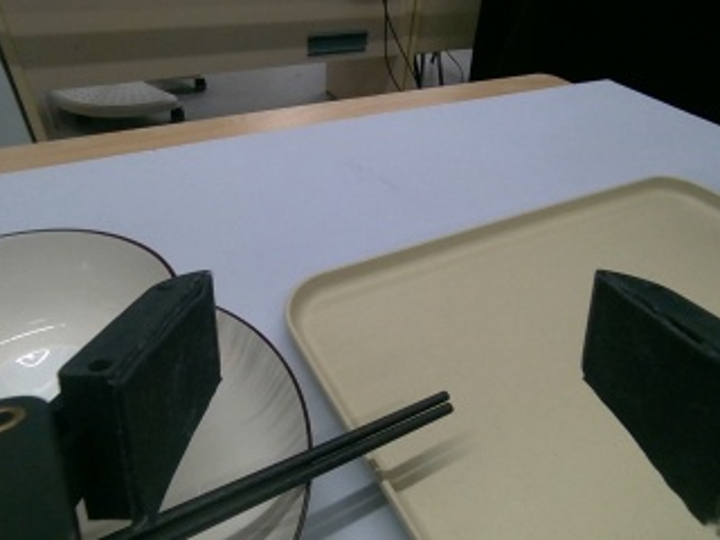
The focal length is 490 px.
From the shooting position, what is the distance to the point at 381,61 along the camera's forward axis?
1.714 metres

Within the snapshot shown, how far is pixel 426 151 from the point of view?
45.3 cm

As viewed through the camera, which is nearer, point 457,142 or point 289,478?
point 289,478

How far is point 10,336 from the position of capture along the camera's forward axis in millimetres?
201

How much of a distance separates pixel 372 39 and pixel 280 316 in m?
1.498

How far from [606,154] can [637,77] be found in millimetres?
698

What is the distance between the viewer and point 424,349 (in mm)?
261

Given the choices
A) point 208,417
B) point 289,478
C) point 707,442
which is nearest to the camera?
point 707,442

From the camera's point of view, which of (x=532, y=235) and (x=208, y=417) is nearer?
(x=208, y=417)

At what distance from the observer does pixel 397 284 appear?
0.985ft

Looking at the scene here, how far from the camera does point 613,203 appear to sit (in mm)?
399

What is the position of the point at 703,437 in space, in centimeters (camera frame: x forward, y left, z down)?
(7.0, -4.9, 2.4)

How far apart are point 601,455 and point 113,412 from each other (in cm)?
22.2

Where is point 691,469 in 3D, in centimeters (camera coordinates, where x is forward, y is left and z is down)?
(7.2, -4.9, 2.9)

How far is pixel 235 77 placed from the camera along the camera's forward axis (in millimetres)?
2151

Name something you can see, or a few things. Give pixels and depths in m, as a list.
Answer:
- saucer (262, 394): 0.215 m
- chopsticks (325, 457): 0.174 m
- tray (550, 293): 0.306 m

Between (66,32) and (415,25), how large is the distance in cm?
101.1

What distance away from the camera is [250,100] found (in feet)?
6.446
